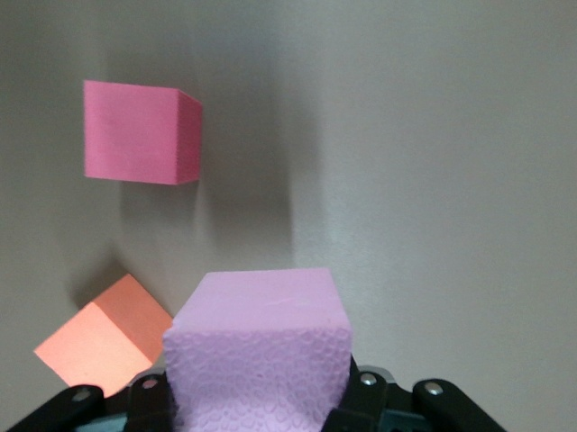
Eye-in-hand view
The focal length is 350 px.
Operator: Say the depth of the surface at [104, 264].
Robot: The depth is 29.1 cm.
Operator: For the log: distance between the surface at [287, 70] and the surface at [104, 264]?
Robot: approx 21.8 cm
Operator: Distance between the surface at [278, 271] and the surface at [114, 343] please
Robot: Somewhere around 14.6 cm.
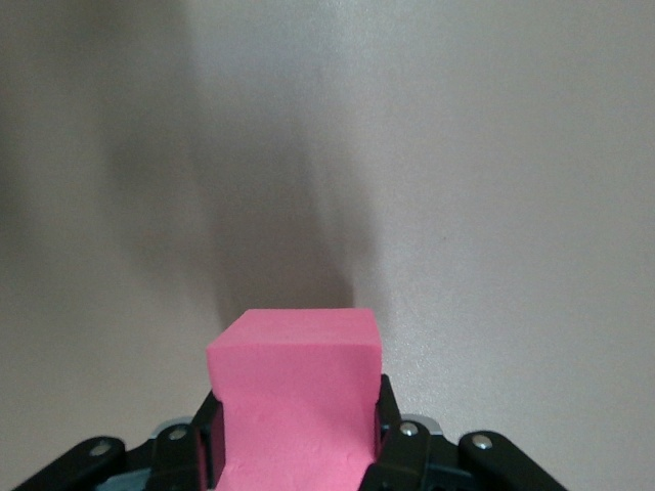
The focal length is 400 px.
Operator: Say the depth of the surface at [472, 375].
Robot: The depth is 21.8 cm.
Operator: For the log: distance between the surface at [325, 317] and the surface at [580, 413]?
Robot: approx 16.2 cm
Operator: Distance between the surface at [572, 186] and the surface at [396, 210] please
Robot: Somewhere around 9.7 cm.
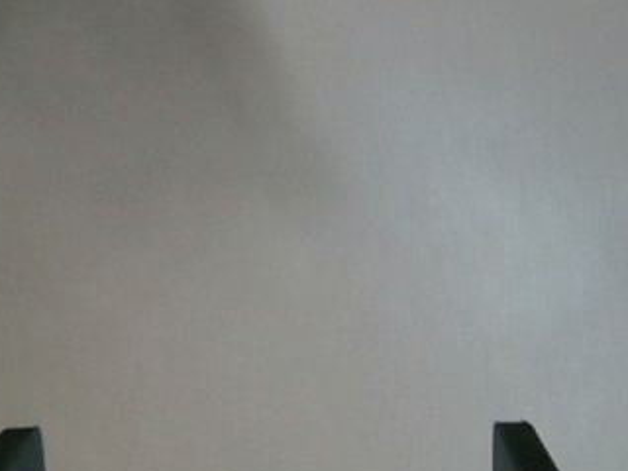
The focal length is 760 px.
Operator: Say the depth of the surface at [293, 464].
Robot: The depth is 41.2 cm.
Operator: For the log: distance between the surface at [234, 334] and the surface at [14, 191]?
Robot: approx 13.2 cm
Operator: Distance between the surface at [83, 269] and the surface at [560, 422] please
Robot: Somewhere around 25.9 cm.
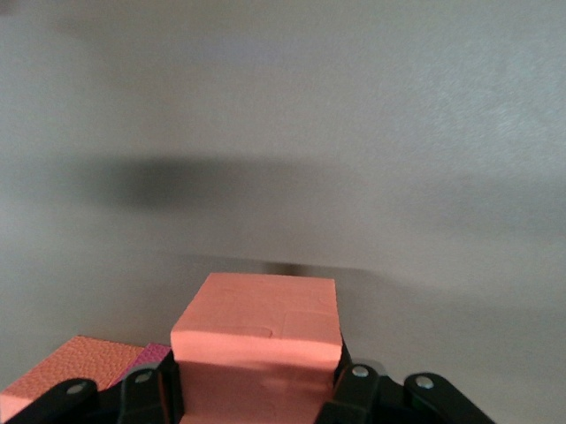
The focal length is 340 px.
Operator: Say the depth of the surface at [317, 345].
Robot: The depth is 12.2 cm.
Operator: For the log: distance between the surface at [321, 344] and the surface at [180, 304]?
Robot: approx 13.7 cm
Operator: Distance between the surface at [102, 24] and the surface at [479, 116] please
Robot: Somewhere around 21.7 cm.
